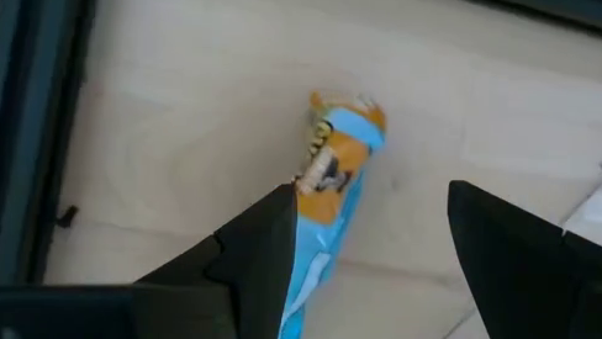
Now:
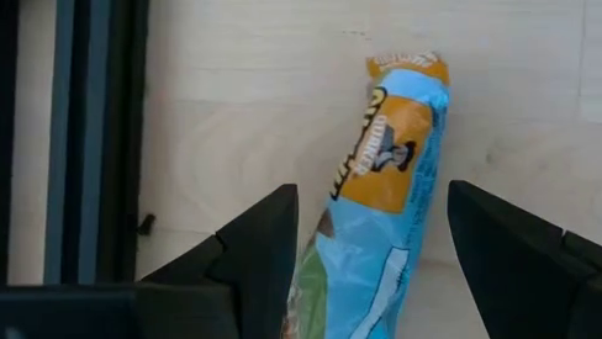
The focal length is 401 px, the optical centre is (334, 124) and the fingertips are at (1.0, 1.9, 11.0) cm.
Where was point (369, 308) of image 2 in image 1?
[295, 298]
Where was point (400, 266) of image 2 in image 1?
[321, 266]
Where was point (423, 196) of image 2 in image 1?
[348, 212]
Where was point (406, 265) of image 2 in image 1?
[327, 266]
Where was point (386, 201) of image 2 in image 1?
[322, 215]
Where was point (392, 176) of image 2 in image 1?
[330, 196]
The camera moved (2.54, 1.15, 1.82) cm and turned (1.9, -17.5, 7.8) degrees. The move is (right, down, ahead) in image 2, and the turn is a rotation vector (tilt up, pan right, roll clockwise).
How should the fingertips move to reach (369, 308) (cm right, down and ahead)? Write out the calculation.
Match in image 1: (295, 298)
Lens distortion: small
Without the rotation = (295, 298) rotated by (-1.9, 17.5, -7.8) degrees = (445, 314)
Disparity in x = 445 - 369 = 76 px
Pixels from centre = 445 - 334 = 111 px
Depth = (focal length × move right - pixels from centre × move ahead) / disparity = (401 × 2.54 - 111 × 1.82) / 76 = (1018.54 - 202.02) / 76 = 816.52 / 76 = 10.7 cm
Right of the camera = (x - centre x) × depth / focal length = (369 - 334) × 10.7 / 401 = 0.9 cm
Down from the camera = (y - centre y) × depth / focal length = (308 - 124) × 10.7 / 401 = 4.9 cm
Offset = (right, down, depth) - fingertips = (0.9, 4.9, 10.7) - (1.0, 1.9, 11.0) = (-0.1, 3.0, -0.3) cm
Is that point where the fingertips would close? no
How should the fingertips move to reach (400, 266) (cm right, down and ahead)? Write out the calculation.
Match in image 1: (321, 266)
Lens distortion: small
Without the rotation = (321, 266) rotated by (-1.9, 17.5, -7.8) degrees = (469, 280)
Disparity in x = 469 - 400 = 69 px
Pixels from centre = 469 - 334 = 135 px
Depth = (focal length × move right - pixels from centre × move ahead) / disparity = (401 × 2.54 - 135 × 1.82) / 69 = (1018.54 - 245.7) / 69 = 772.84 / 69 = 11.2 cm
Right of the camera = (x - centre x) × depth / focal length = (400 - 334) × 11.2 / 401 = 1.8 cm
Down from the camera = (y - centre y) × depth / focal length = (266 - 124) × 11.2 / 401 = 4.0 cm
Offset = (right, down, depth) - fingertips = (1.8, 4.0, 11.2) - (1.0, 1.9, 11.0) = (0.8, 2.1, 0.2) cm
Is that point where the fingertips would close? no
